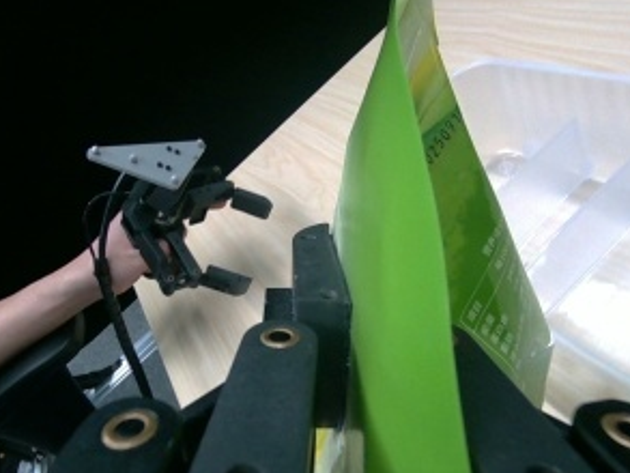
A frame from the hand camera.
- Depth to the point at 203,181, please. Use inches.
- about 17.5 in
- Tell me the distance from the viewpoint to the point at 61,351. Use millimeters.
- about 447 mm
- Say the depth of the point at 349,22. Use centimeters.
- about 134.5 cm
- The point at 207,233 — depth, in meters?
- about 0.591 m
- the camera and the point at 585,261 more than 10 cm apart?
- yes
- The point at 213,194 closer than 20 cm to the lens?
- no
